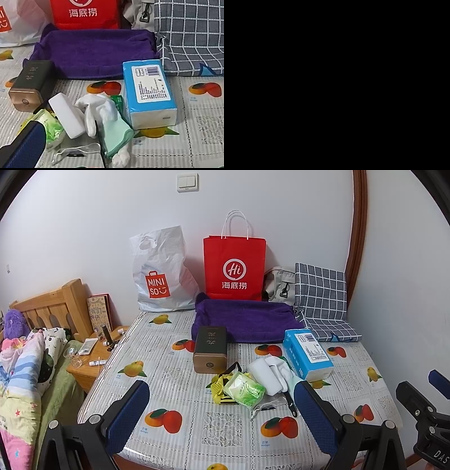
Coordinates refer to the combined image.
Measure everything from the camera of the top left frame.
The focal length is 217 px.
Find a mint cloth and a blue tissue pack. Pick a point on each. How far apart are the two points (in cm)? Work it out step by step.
Mint cloth: at (118, 133), depth ≈ 38.5 cm
Blue tissue pack: at (150, 91), depth ≈ 42.6 cm
Gap across the image ≈ 9.6 cm
Depth gap = 42.6 - 38.5 = 4.1 cm
Total distance = √(gap across the image² + depth gap²) = √(9.6² + 4.1²) = 10.4 cm
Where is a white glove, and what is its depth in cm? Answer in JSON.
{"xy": [99, 108], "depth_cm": 41.5}
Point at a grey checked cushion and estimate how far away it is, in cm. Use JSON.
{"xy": [197, 19], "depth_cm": 63.5}
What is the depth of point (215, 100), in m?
0.480
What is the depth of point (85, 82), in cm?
53.6
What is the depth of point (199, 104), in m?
0.474
